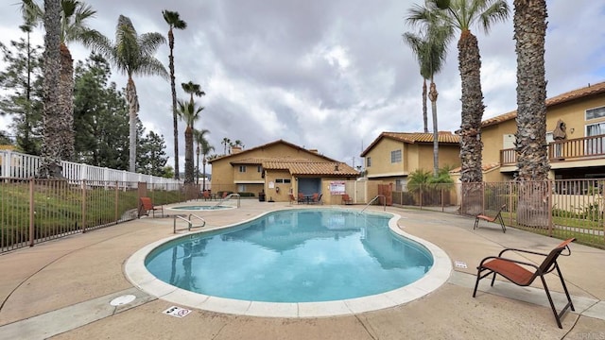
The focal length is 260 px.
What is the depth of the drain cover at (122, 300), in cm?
386.5
